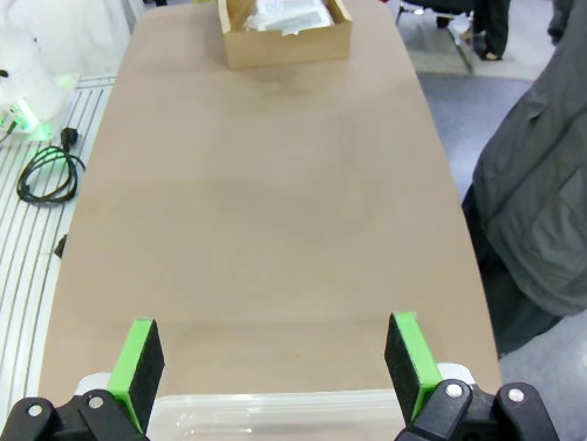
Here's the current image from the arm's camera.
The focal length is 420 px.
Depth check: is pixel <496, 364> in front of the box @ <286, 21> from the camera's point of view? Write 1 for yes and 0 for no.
1
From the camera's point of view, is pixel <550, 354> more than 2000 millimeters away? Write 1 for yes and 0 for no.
0
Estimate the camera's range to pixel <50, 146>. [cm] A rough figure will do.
81 centimeters.
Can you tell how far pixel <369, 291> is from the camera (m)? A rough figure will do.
0.55 meters.
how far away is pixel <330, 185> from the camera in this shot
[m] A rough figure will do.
0.64 meters.
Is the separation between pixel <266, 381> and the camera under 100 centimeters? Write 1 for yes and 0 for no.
1
